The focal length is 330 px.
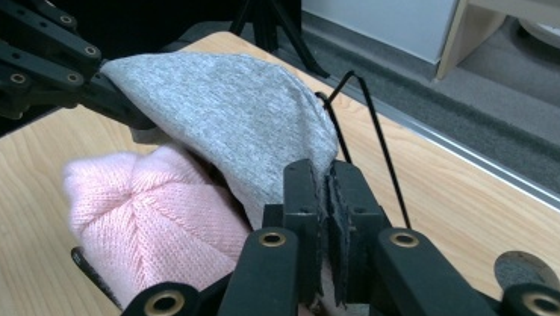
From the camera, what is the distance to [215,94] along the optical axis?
150 millimetres

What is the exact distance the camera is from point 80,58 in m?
0.182

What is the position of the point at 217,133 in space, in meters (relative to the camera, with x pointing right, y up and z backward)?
(-0.025, 0.010, -0.132)

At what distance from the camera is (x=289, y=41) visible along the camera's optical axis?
5.155 feet

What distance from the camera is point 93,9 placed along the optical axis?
1221 mm

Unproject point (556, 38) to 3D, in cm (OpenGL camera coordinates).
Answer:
(111.9, 48.5, -129.5)

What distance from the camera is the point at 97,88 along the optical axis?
0.579 feet

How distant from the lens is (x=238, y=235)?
0.113 meters

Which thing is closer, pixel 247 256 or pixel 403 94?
pixel 247 256

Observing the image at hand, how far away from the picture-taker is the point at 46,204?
1.197 ft

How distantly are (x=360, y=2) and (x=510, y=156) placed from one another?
0.847 meters

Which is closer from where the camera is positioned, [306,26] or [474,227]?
[474,227]

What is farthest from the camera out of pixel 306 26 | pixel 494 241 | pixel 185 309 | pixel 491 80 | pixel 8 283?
pixel 306 26

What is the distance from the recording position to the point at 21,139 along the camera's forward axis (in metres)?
0.441

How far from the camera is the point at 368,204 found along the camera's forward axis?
0.080 metres

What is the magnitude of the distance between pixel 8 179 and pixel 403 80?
4.327ft

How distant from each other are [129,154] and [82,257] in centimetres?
4.3

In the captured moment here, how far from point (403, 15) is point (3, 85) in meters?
1.389

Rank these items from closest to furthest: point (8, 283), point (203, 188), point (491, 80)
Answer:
point (203, 188) → point (8, 283) → point (491, 80)

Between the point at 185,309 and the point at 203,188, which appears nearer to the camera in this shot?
the point at 185,309

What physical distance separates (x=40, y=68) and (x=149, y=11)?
139.0 centimetres

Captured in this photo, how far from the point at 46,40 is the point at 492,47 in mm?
1716

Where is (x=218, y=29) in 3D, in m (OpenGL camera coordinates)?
(-0.293, 0.619, -1.608)
